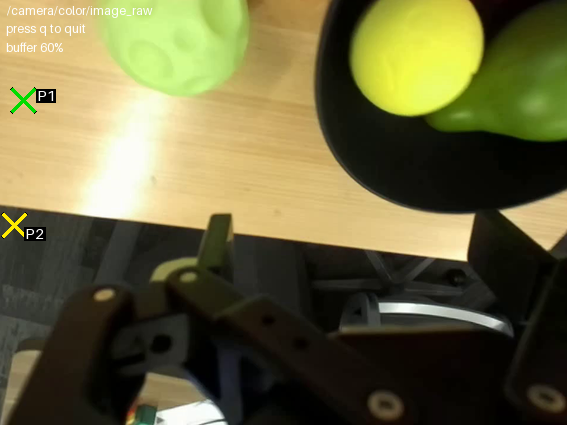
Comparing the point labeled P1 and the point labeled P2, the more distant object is the point labeled P2.
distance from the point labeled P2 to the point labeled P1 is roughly 1522 mm
